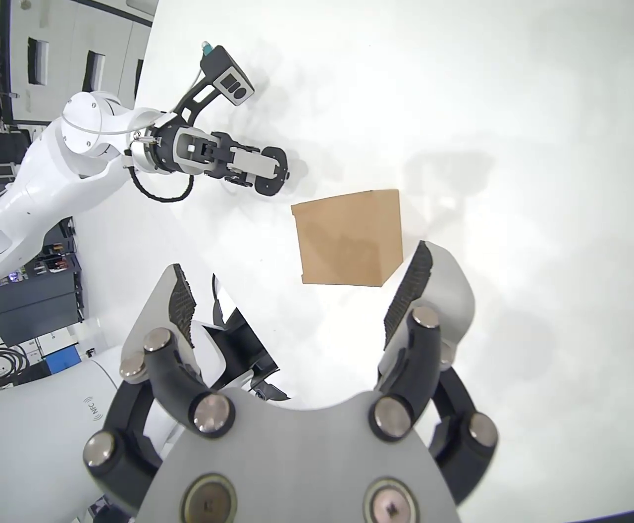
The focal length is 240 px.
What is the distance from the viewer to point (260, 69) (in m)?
0.321

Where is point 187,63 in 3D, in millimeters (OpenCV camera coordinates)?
(-195, -332, 399)

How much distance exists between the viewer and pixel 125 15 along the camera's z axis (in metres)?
0.566

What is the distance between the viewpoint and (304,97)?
0.962ft

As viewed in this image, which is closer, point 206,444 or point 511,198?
point 206,444

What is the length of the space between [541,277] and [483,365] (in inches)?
4.28

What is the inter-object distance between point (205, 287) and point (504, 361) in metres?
1.776

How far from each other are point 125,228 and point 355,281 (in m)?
2.699

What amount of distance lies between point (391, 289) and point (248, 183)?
23.1 centimetres

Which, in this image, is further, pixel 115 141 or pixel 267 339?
pixel 267 339

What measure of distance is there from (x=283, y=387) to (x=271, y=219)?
84.9 centimetres

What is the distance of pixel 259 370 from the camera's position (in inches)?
35.74

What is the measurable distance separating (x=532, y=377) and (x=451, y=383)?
0.234 meters

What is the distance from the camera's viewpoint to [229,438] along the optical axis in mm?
56

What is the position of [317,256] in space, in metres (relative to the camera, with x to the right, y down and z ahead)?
(0.014, 0.002, 0.233)

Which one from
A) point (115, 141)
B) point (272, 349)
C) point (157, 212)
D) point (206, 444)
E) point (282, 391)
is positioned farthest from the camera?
point (157, 212)

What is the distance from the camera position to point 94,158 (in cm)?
31.1

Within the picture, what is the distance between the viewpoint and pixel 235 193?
1.343ft

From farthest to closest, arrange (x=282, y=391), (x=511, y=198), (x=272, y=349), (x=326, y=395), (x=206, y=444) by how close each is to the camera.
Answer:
1. (x=282, y=391)
2. (x=272, y=349)
3. (x=326, y=395)
4. (x=511, y=198)
5. (x=206, y=444)

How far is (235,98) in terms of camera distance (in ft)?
1.006

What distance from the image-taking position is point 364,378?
13.19 inches

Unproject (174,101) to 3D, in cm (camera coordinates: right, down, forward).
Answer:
(-24.1, -29.1, 44.5)

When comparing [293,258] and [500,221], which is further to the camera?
[293,258]
